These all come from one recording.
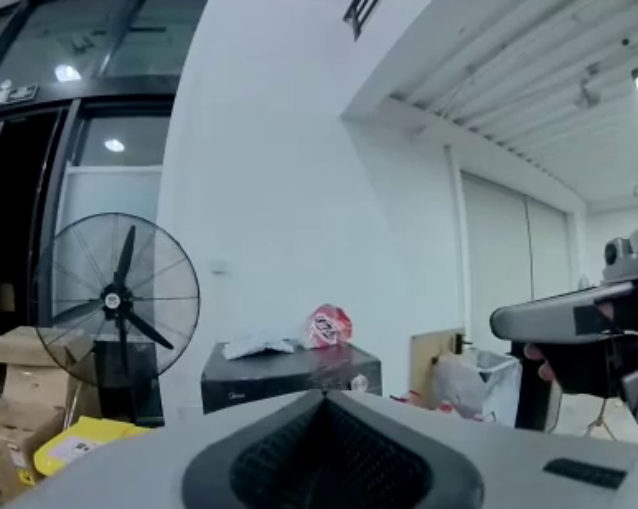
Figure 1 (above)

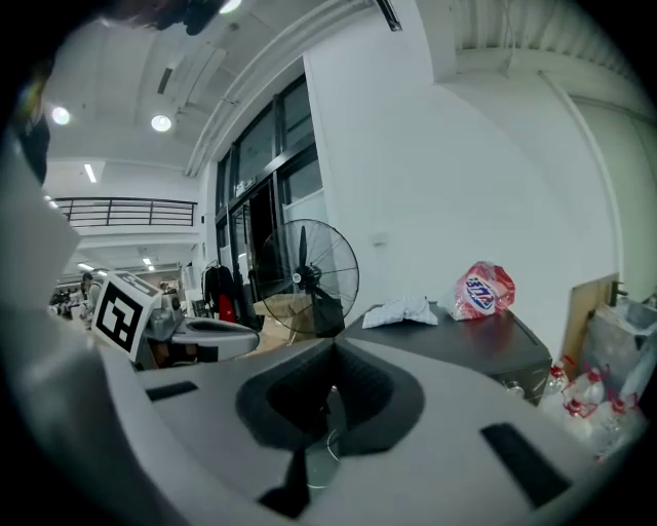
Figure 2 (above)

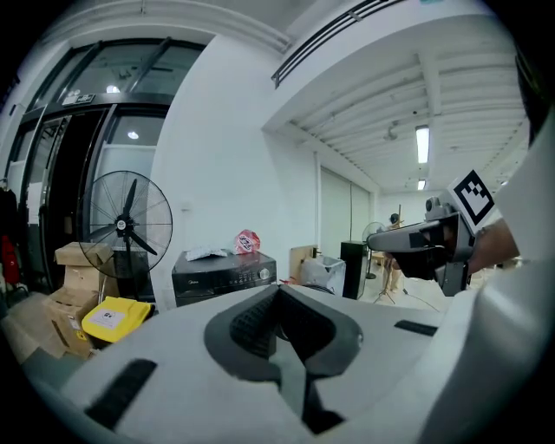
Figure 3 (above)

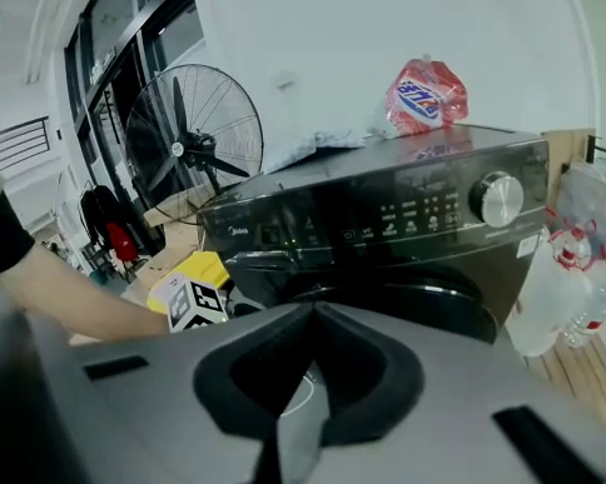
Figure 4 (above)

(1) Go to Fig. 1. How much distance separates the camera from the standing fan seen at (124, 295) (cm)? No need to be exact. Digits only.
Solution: 95
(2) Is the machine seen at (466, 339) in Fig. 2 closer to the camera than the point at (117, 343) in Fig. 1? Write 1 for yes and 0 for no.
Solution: 1
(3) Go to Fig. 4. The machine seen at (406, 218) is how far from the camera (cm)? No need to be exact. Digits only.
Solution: 21
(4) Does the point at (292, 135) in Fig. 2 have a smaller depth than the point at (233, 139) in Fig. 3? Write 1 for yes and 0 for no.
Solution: 0
